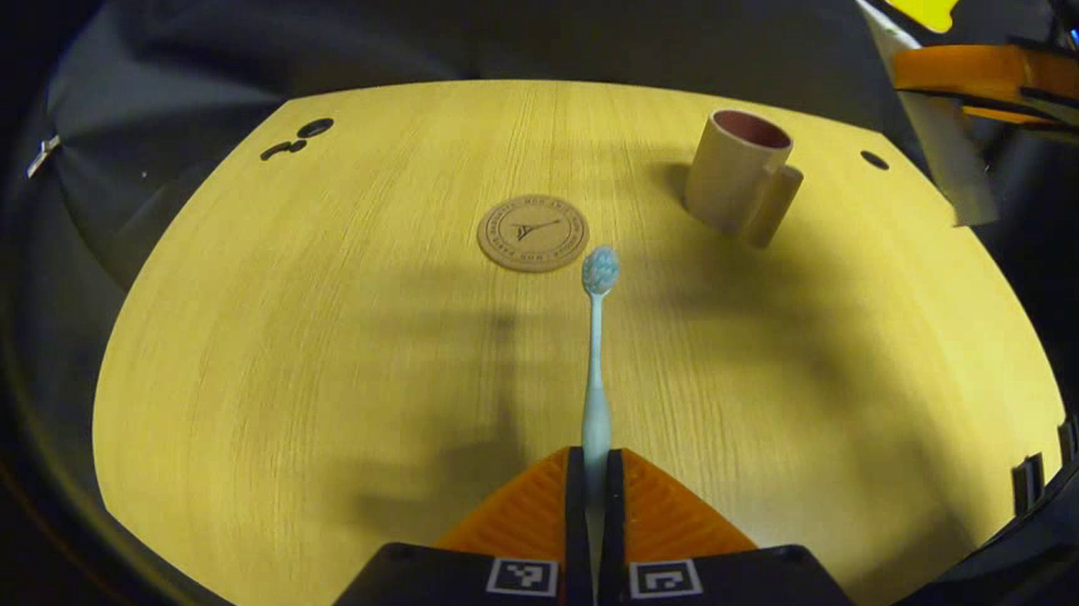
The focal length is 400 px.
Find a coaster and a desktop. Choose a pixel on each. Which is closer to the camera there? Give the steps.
Coaster: pixel (535, 233), depth ~ 29.9 cm
Desktop: pixel (301, 345), depth ~ 20.5 cm
Comparison: 20.5 < 29.9
Closer: desktop
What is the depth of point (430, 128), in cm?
38.8
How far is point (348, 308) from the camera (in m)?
0.23
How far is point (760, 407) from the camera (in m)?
0.22
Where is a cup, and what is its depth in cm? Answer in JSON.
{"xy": [738, 176], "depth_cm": 28.9}
